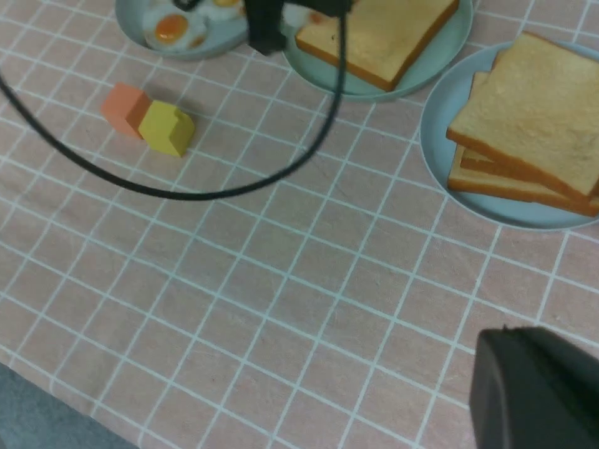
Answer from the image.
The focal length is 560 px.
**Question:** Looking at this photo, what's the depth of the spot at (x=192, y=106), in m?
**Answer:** about 0.564 m

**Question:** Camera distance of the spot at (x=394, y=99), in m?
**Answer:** about 0.536 m

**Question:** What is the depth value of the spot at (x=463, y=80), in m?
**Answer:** about 0.525 m

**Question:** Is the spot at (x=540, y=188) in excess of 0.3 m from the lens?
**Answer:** yes

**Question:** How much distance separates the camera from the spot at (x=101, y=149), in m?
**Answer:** about 0.558 m

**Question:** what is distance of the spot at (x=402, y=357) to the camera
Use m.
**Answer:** about 0.434 m

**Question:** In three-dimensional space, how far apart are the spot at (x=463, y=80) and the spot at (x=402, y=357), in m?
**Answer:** about 0.259 m

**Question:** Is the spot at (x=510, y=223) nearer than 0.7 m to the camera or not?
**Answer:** yes

